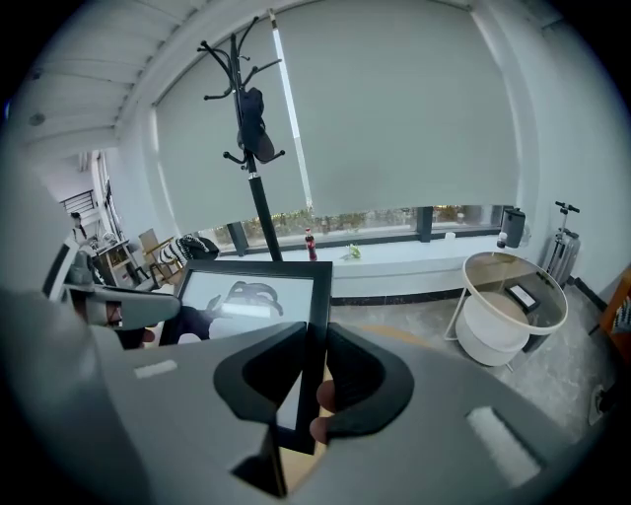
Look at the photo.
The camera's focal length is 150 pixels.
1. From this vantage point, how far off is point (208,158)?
98.0 cm
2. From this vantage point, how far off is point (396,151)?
74.7 cm
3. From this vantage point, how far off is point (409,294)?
94.0 cm
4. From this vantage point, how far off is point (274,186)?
99.9 cm
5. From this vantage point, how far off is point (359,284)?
98.4 cm
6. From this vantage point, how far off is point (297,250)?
128.1 cm
